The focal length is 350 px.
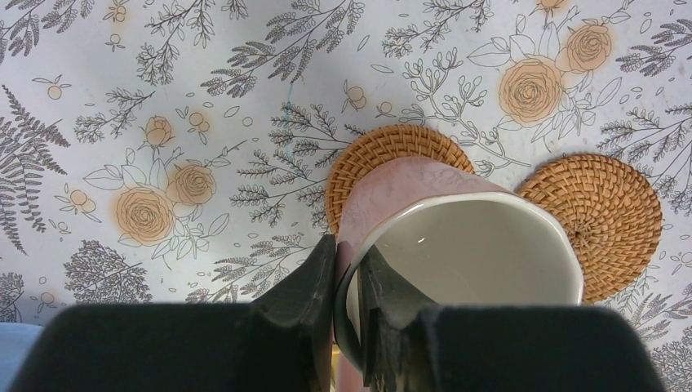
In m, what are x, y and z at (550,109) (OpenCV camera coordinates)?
(0.126, -0.056, 0.219)

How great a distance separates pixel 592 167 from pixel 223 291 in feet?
0.851

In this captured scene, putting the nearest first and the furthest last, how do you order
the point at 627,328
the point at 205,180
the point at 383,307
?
1. the point at 627,328
2. the point at 383,307
3. the point at 205,180

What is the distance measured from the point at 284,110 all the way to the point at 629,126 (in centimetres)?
21.8

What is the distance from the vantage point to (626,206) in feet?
0.749

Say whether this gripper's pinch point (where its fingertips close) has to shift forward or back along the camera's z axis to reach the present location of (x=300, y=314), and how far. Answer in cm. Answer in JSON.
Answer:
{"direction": "back", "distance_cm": 8.0}

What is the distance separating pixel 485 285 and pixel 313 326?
0.387ft

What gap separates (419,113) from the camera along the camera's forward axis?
0.219 metres

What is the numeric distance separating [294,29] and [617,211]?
0.235 metres

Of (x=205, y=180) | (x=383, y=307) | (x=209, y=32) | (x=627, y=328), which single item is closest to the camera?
(x=627, y=328)

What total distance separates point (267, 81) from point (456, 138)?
0.123 m

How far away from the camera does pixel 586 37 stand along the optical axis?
0.686 ft

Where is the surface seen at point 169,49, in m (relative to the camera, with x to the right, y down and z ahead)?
(-0.108, -0.090, 0.210)

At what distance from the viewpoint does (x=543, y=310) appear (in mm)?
33

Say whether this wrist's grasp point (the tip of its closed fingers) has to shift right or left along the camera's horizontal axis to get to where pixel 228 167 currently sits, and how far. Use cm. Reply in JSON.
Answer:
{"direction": "left", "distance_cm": 7.7}

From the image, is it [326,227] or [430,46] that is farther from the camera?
[326,227]

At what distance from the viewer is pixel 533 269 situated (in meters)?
0.141

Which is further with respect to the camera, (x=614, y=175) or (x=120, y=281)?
(x=120, y=281)

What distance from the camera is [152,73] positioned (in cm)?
21.3

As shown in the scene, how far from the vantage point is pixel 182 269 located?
24.4 cm

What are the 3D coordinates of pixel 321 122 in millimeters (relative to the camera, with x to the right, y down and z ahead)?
(-17, -49, 220)

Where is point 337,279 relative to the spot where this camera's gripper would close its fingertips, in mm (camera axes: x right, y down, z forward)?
(-3, 7, -37)

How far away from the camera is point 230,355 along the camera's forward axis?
0.033 metres

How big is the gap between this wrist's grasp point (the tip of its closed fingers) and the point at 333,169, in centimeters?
8.2

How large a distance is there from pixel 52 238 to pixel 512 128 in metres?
0.314

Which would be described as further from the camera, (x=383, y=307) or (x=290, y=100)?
(x=290, y=100)

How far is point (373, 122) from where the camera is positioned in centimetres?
22.0
